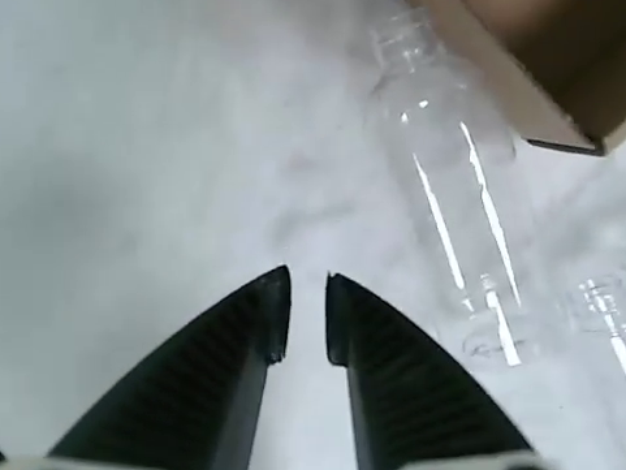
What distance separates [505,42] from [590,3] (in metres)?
0.032

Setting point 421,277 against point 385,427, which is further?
point 421,277

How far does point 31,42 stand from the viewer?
0.654 ft

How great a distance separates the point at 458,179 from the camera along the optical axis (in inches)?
8.45

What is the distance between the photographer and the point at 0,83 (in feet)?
0.660

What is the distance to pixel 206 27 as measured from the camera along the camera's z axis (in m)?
0.201

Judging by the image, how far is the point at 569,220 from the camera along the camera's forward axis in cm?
21.9

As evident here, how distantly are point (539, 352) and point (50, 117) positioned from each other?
19.9 centimetres

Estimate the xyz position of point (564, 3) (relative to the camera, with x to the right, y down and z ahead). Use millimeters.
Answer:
(87, -80, 204)

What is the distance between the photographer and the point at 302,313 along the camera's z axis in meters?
0.223

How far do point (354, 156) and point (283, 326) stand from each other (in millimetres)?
99

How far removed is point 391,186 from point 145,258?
0.305 ft

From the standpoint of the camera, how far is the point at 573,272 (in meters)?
0.223

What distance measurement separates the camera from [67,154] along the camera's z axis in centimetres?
20.6

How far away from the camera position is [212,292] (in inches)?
8.64

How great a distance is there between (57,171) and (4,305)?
0.173 ft

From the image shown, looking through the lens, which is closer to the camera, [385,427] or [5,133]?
[385,427]

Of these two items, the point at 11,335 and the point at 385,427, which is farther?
the point at 11,335

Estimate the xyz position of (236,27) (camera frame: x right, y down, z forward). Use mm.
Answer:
(-26, -71, 202)

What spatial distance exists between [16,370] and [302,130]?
0.136 m

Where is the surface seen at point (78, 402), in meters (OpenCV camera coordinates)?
(-0.087, 0.063, 0.224)
